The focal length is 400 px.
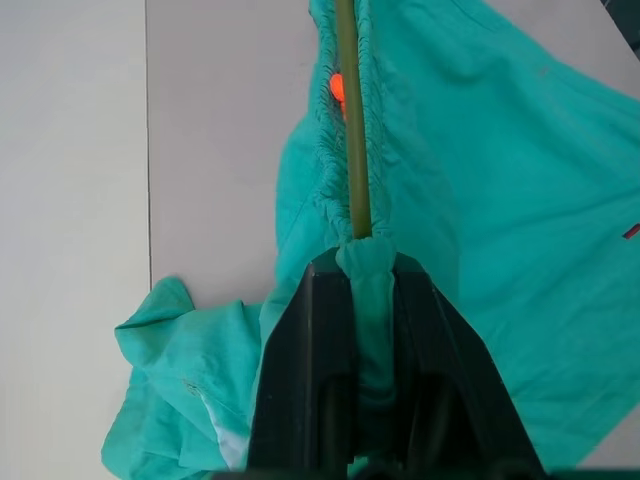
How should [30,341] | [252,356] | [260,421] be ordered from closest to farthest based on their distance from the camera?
1. [260,421]
2. [252,356]
3. [30,341]

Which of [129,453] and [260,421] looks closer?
[260,421]

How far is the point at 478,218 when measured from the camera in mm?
230

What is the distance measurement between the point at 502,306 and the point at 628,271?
0.068 m

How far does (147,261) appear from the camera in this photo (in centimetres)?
30.1

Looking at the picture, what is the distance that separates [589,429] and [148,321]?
26.1 centimetres

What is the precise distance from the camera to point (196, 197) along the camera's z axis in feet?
1.007

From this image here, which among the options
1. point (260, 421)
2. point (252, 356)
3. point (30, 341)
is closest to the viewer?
point (260, 421)

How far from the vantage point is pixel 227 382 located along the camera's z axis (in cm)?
21.0

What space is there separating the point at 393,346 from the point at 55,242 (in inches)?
13.99

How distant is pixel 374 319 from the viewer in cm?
6.9

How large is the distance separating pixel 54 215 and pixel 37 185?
44 mm

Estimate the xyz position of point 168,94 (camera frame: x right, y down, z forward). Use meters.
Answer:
(-0.132, -0.132, 0.350)

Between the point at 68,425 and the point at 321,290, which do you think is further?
the point at 68,425

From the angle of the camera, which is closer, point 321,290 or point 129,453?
point 321,290

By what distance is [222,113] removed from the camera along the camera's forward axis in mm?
325

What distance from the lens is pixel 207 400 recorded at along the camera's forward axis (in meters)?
0.208

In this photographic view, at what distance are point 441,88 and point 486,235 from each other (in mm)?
105

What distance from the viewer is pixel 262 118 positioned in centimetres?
31.1

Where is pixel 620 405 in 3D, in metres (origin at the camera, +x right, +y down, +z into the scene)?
(0.149, 0.080, 0.189)

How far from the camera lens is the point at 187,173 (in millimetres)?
317

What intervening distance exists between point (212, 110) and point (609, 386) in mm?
326

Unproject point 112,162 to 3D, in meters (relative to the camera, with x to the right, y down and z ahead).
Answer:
(-0.179, -0.069, 0.343)
